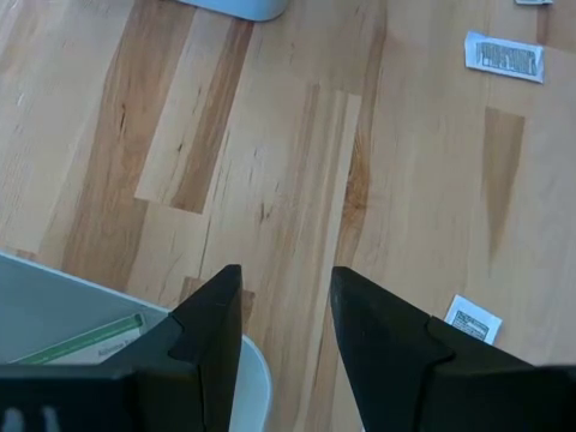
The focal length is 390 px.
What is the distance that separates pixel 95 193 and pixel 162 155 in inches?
1.90

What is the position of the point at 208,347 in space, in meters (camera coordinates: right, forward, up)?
(-0.013, 0.061, -0.021)

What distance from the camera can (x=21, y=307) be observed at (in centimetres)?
20.6

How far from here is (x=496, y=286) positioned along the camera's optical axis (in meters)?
0.263

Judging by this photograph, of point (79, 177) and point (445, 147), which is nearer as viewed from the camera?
point (79, 177)

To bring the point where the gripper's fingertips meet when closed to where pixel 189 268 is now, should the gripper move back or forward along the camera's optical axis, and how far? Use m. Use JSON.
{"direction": "forward", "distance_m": 0.121}

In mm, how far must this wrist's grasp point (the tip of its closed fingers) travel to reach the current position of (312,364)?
138

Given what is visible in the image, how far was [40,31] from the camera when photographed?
9.98 inches

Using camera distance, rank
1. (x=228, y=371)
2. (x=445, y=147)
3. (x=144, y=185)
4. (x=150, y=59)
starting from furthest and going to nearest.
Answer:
(x=445, y=147), (x=150, y=59), (x=144, y=185), (x=228, y=371)

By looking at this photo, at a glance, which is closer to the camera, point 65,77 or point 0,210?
point 0,210

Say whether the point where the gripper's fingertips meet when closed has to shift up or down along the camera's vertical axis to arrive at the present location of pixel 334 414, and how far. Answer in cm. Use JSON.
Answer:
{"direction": "down", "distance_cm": 9.5}

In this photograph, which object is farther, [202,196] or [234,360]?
[202,196]

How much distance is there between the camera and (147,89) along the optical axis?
256 millimetres

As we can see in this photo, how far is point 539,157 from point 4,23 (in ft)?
1.279

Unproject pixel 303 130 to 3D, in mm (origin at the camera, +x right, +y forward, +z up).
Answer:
(10, 268, 59)

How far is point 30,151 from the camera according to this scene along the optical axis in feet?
0.761

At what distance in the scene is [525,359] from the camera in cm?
25.3

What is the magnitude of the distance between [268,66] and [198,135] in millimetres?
73

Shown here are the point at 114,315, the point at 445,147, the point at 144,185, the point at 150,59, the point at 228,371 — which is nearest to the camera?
the point at 228,371

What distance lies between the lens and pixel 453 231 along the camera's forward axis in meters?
0.268

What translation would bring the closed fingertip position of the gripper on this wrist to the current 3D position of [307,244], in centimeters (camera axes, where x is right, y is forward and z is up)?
(1.1, 13.9, 0.2)

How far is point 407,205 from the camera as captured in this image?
26.7 cm

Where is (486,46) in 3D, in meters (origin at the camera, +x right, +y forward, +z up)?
(0.154, 0.314, 0.132)

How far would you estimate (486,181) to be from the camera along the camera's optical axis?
0.927 ft

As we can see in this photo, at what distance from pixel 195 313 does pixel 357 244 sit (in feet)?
0.627

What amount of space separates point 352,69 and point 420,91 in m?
0.053

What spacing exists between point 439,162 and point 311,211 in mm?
100
